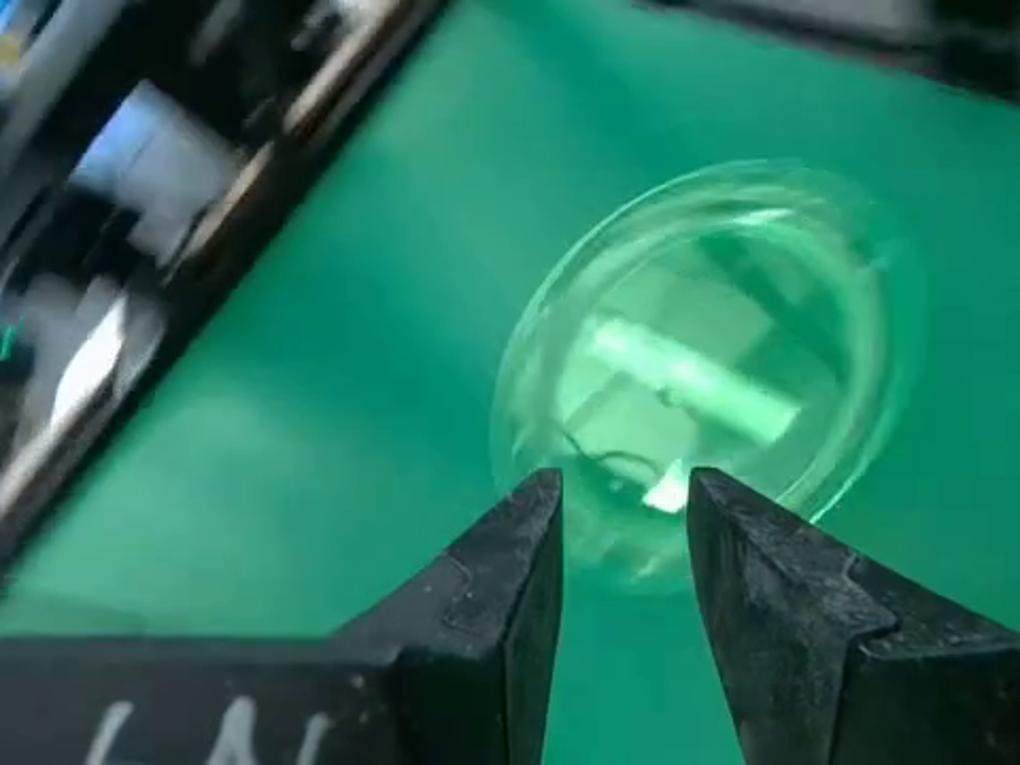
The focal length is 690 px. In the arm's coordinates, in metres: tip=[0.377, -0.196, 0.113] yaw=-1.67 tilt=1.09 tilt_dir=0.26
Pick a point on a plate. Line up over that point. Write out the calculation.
Plate: at (702, 404)
Spot straight below the gripper: (841, 664)
Error right in the picture ~ -0.027 m
Error up in the picture ~ 0.093 m
Picture right, in the arm's axes = (cos(yaw), sin(yaw)) = (cos(-1.67), sin(-1.67)) = (-0.099, -0.995)
Picture up, in the arm's axes = (-sin(yaw), cos(yaw)) = (0.995, -0.099)
Move = error right * picture right + error up * picture up = -0.027 * (-0.099, -0.995) + 0.093 * (0.995, -0.099) = (0.095, 0.018) m
New position = tip + move = (0.377, -0.196) + (0.095, 0.018) = (0.472, -0.178) m
Distance to move = sqrt(0.095**2 + 0.018**2) = 0.097 m
Lined up before the move (within 0.02 m)? 0.097 >= 0.02, so no
